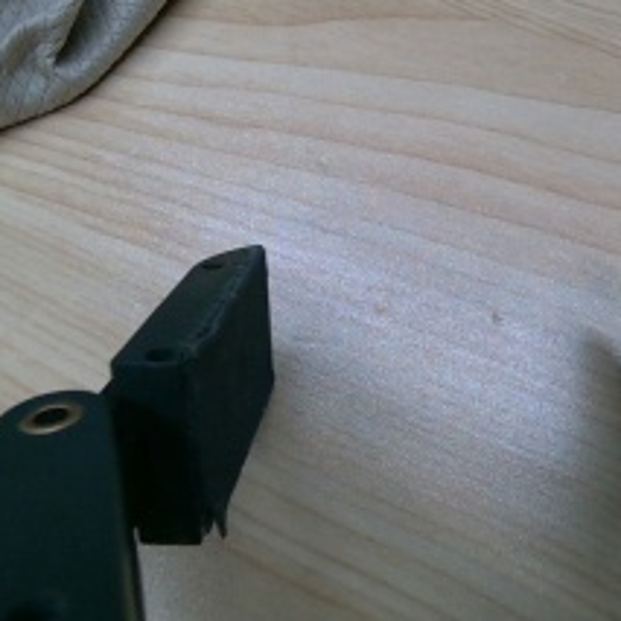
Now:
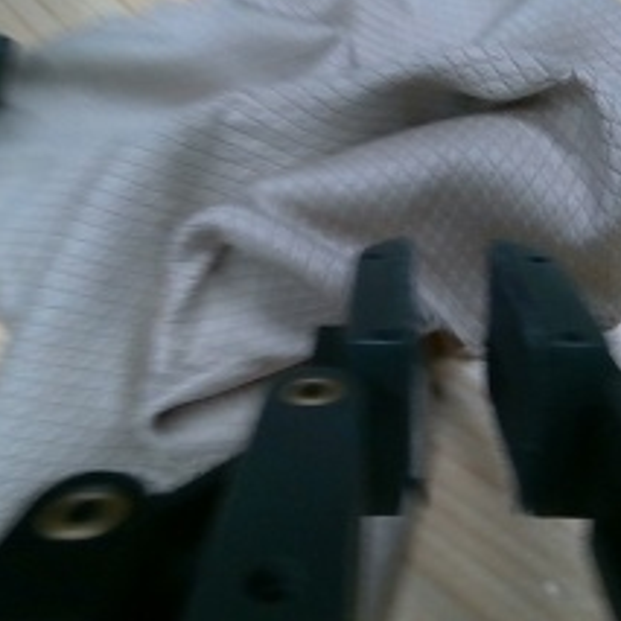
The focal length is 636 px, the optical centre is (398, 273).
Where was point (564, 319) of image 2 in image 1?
on the gripper
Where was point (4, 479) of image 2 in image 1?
out of view
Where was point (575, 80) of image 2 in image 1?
out of view
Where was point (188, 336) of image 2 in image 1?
out of view
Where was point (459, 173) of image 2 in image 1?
out of view
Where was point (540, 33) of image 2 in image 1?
out of view
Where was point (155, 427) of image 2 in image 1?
out of view
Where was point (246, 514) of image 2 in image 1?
on the gripper
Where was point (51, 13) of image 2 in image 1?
out of view
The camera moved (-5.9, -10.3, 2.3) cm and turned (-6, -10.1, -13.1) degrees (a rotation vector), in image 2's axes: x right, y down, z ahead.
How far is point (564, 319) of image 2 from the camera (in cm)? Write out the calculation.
Match in image 1: it moves with the camera, so can't triangulate
Depth ≈ 7.8 cm
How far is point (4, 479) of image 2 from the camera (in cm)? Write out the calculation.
Match in image 1: out of view, so can't triangulate
Depth ≈ 10.4 cm
